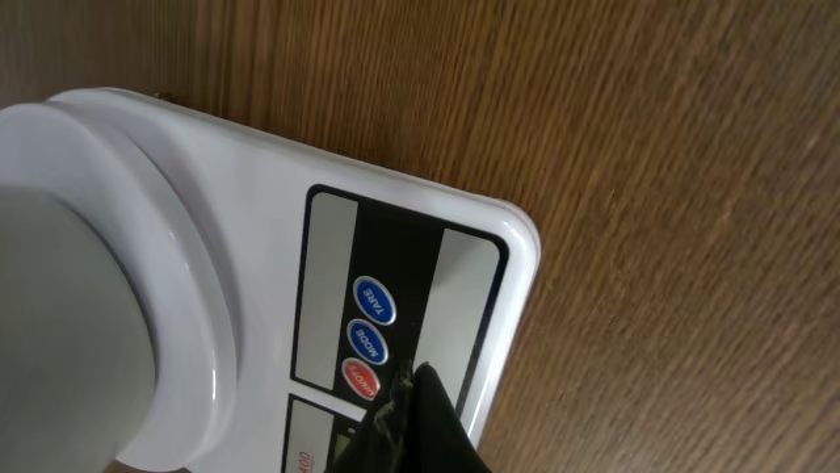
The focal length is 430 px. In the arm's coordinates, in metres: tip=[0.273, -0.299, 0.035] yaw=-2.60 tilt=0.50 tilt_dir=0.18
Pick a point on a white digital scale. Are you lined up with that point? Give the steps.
White digital scale: at (322, 270)
Going straight down, the gripper lands at: (457, 339)
Error right in the picture ≈ -0.040 m
Error up in the picture ≈ 0.015 m
Picture right, in the arm's axes = (cos(yaw), sin(yaw)) = (cos(-2.60), sin(-2.60)) = (-0.857, -0.516)
Picture up, in the arm's axes = (-sin(yaw), cos(yaw)) = (0.516, -0.857)
Move = error right × picture right + error up × picture up = -0.040 × (-0.857, -0.516) + 0.015 × (0.516, -0.857) = (0.042, 0.008) m
Goal = tip + move = (0.273, -0.299) + (0.042, 0.008) = (0.315, -0.291) m
Length of the move = √(0.042² + 0.008²) = 0.043 m
Lined up (within 0.02 m)? 0.043 ≥ 0.02, so no
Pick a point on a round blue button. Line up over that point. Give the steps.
Round blue button: at (374, 301)
Going straight down, the gripper lands at: (457, 339)
Error right in the picture ≈ -0.025 m
Error up in the picture ≈ 0.008 m
Picture right, in the arm's axes = (cos(yaw), sin(yaw)) = (cos(-2.60), sin(-2.60)) = (-0.857, -0.516)
Picture up, in the arm's axes = (-sin(yaw), cos(yaw)) = (0.516, -0.857)
Move = error right × picture right + error up × picture up = -0.025 × (-0.857, -0.516) + 0.008 × (0.516, -0.857) = (0.026, 0.006) m
Goal = tip + move = (0.273, -0.299) + (0.026, 0.006) = (0.299, -0.293) m
Length of the move = √(0.026² + 0.006²) = 0.027 m
Lined up to begin with (within 0.02 m)? 0.027 ≥ 0.02, so no
